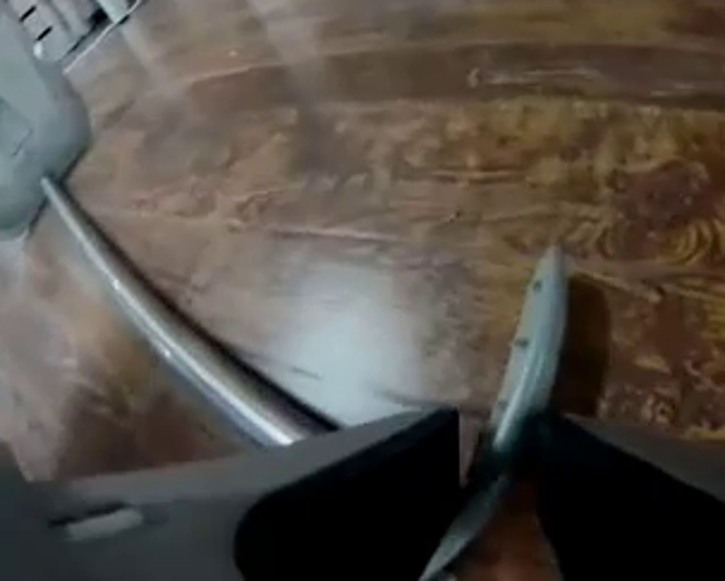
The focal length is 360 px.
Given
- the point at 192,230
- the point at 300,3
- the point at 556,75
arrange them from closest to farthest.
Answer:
1. the point at 556,75
2. the point at 192,230
3. the point at 300,3

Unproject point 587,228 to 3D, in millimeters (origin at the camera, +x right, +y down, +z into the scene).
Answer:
(93, -25, 129)

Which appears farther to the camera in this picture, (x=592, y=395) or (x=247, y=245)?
(x=247, y=245)

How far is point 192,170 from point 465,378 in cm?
25.8

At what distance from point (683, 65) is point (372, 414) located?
0.262 m

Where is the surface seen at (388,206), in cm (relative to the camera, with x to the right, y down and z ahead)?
(1.2, -4.2, 18.0)

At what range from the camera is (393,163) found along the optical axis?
0.192m

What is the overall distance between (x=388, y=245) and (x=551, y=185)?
8.2cm

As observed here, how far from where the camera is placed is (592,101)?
152 millimetres

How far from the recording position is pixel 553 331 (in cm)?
9.8

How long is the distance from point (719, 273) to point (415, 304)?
0.129m

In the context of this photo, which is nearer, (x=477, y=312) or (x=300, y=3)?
(x=477, y=312)

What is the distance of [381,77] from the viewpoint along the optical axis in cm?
23.5

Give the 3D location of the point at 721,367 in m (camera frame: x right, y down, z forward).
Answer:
(0.122, 0.034, 0.085)

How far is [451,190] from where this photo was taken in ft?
0.552

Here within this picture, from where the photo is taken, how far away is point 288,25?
1.176 feet

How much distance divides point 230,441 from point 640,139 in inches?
9.60

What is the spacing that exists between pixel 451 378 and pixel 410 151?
0.407 ft

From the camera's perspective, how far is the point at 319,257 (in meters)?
0.187

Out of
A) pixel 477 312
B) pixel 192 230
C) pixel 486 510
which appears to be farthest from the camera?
pixel 192 230

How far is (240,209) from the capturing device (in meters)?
0.232

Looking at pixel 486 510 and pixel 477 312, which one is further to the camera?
pixel 477 312

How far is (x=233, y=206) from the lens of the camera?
0.236 metres
